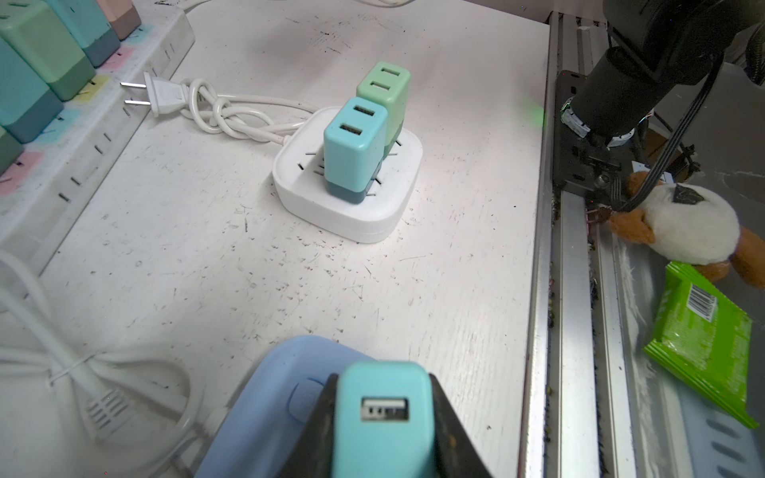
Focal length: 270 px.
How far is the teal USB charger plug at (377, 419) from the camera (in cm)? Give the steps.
True size ≈ 2.6 cm
Edges: (334, 419), (434, 419)
Size in the image = 434 - 334 = 100 px
Distance = focal length * true size / size in the image = 270 * 2.6 / 100 = 7.0 cm
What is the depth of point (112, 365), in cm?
13.3
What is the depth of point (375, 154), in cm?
16.3
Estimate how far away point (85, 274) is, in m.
0.168
